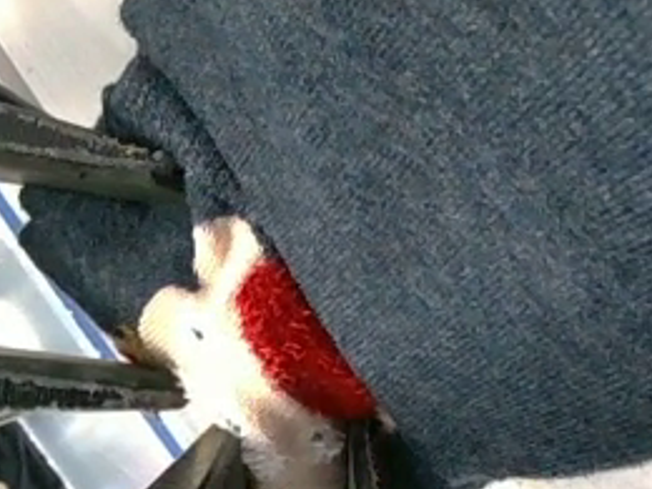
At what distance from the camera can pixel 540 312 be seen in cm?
9.3

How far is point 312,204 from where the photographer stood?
0.370ft

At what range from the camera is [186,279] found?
0.432 feet

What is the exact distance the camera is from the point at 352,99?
10.0cm

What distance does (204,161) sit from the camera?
0.414 feet

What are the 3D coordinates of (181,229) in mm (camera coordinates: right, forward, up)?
(-19, 133, 2)

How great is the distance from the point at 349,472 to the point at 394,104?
55 mm

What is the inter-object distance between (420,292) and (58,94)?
0.129 metres

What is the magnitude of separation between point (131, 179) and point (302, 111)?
0.106 feet

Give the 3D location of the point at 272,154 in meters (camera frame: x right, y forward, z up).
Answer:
(-0.006, 0.115, 0.010)

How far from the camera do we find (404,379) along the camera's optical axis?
4.50 inches

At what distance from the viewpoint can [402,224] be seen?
103 mm

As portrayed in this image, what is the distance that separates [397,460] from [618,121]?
0.058 m

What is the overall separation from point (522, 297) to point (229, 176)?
0.046 m

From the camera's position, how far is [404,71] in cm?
9.3

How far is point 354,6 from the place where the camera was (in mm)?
94

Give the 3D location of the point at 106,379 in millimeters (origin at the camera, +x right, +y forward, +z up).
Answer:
(-29, 129, -18)
